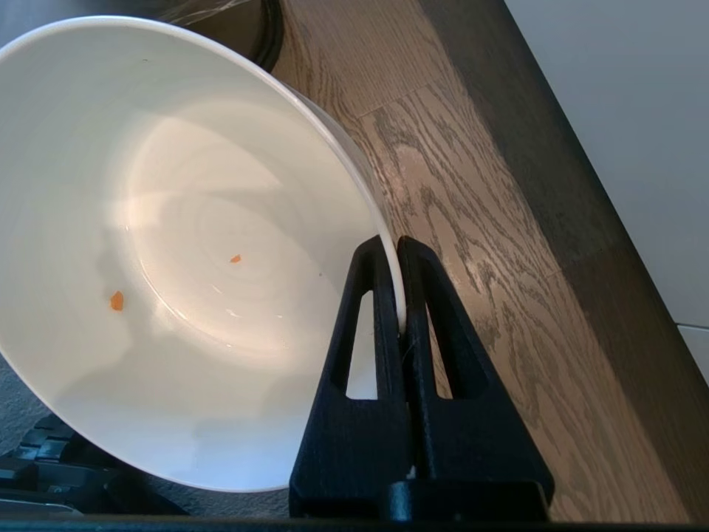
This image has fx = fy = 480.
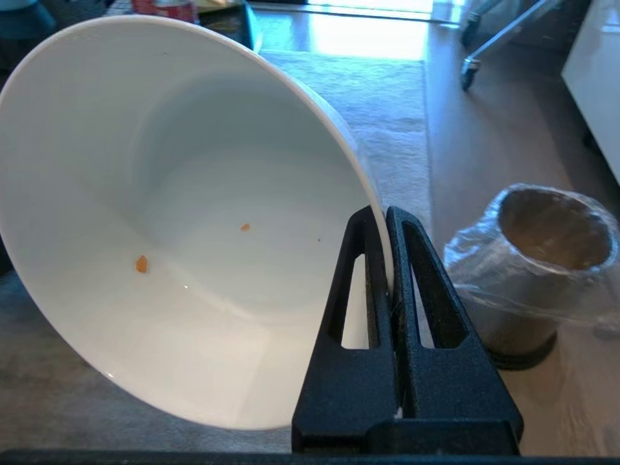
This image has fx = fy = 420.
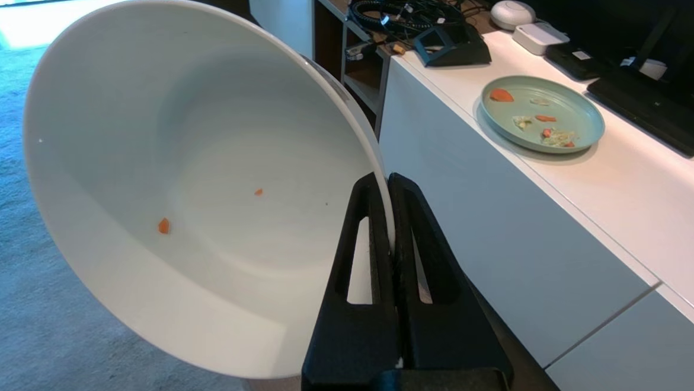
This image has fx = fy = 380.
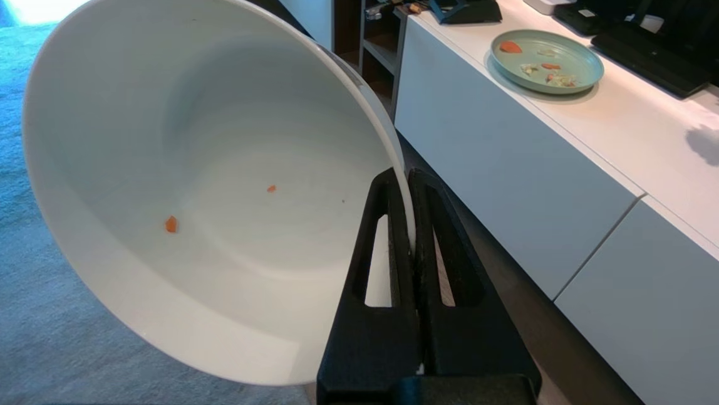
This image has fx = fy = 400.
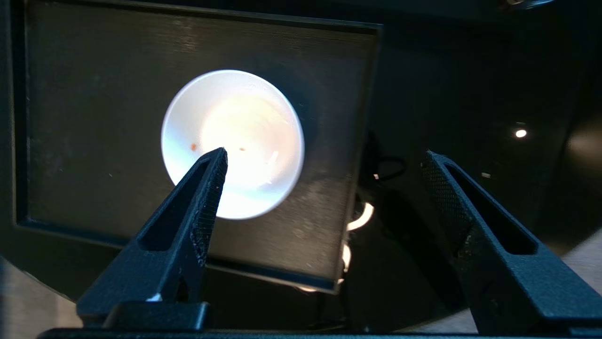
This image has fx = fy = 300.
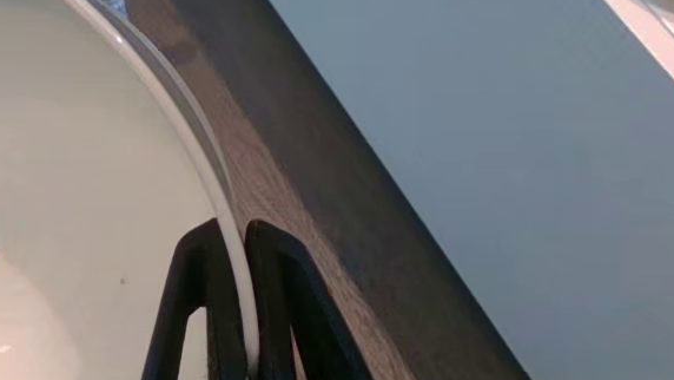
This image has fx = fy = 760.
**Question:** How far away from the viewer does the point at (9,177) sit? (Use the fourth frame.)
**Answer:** ~104.9 cm

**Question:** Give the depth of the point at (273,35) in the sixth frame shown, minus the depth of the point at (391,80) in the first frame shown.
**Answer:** 27.1 cm

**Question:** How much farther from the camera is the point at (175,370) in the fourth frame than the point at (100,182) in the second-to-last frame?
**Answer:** 41.9 cm

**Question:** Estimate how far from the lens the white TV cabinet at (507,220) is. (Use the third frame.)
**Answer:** ~62.3 cm

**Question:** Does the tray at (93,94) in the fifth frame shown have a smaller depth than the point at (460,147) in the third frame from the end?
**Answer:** Yep

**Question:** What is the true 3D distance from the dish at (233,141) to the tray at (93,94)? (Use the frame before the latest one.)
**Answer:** ~16.7 cm

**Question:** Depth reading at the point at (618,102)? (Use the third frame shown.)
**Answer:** ~66.8 cm

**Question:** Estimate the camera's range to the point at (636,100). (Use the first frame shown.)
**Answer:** ~43.0 cm

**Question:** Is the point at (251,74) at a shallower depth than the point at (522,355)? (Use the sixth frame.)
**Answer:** Nope

